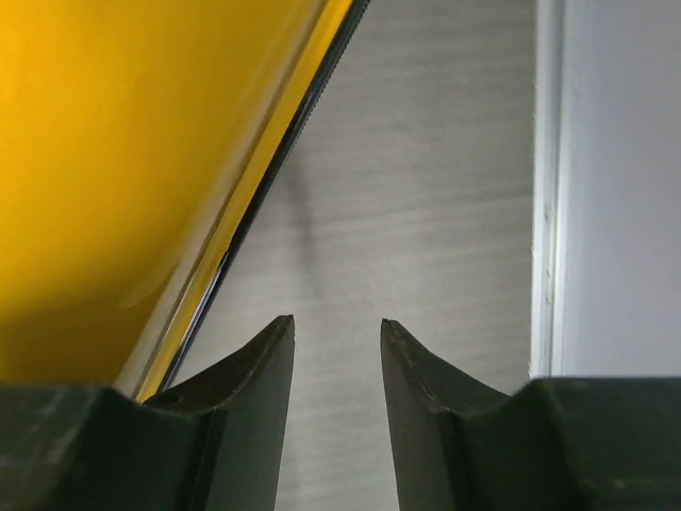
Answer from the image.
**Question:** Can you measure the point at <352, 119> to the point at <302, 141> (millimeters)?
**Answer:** 33

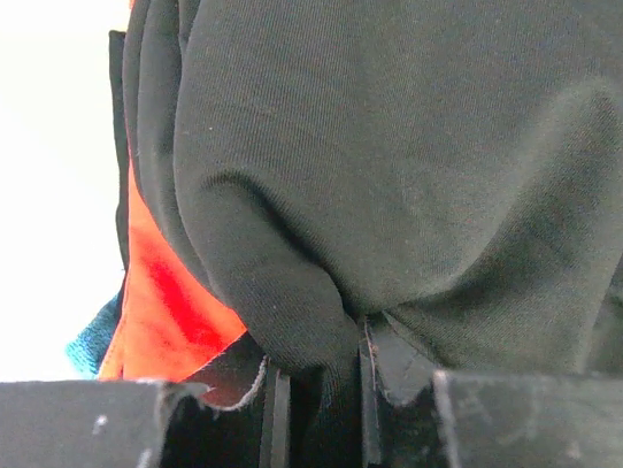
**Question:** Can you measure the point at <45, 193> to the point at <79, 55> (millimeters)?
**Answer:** 91

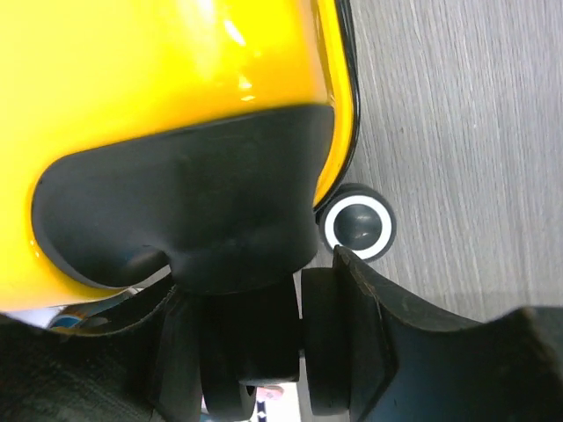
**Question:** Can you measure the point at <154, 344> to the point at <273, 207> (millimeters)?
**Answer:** 40

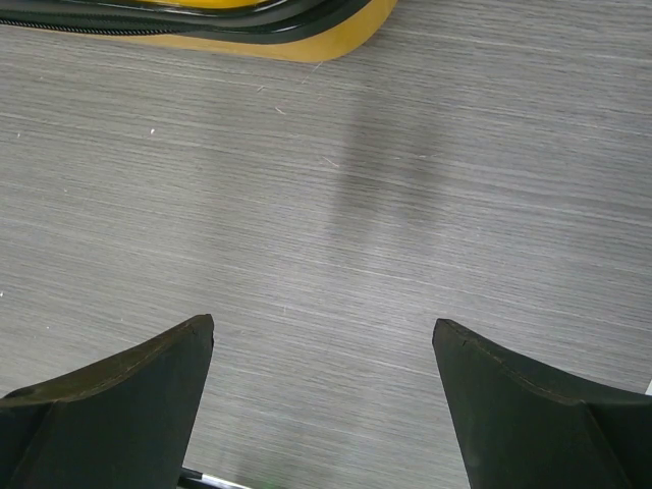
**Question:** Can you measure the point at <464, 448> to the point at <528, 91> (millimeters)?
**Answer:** 203

